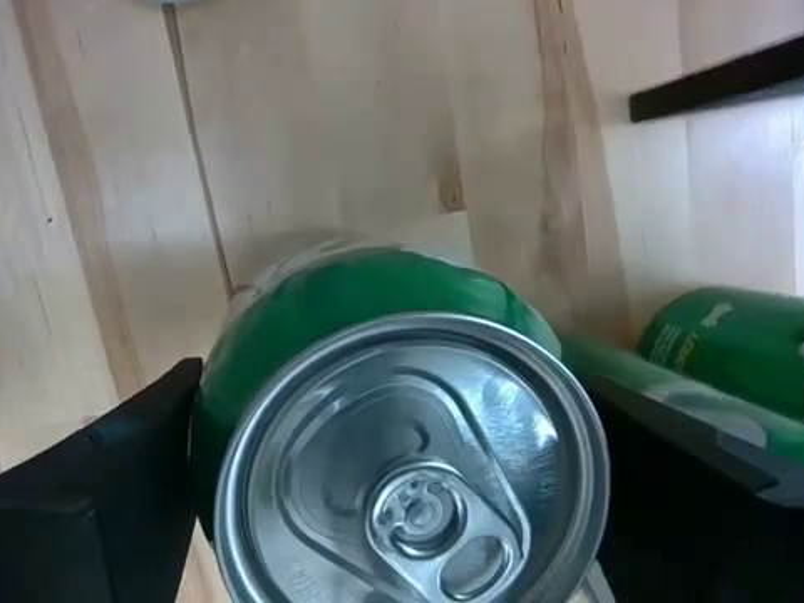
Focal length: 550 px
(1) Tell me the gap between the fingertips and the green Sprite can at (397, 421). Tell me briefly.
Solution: approx 3.7cm
